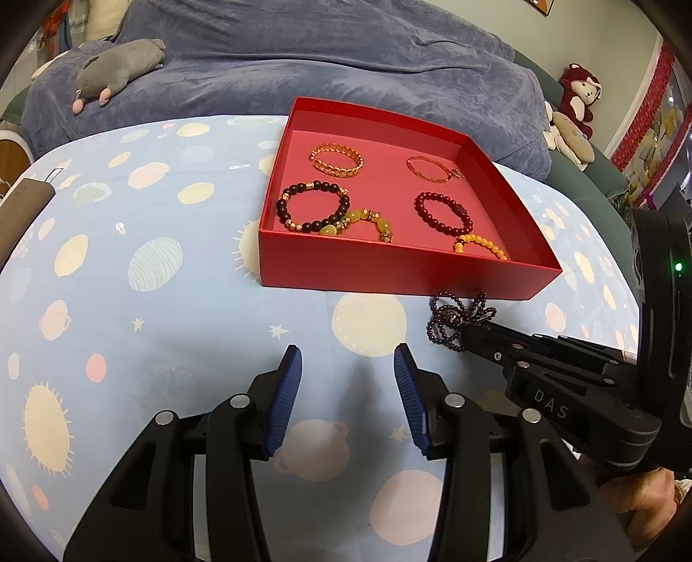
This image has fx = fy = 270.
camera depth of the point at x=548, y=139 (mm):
941
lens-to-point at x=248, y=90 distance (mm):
568
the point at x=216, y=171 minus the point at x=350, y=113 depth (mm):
-60
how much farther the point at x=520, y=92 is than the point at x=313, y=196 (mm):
606
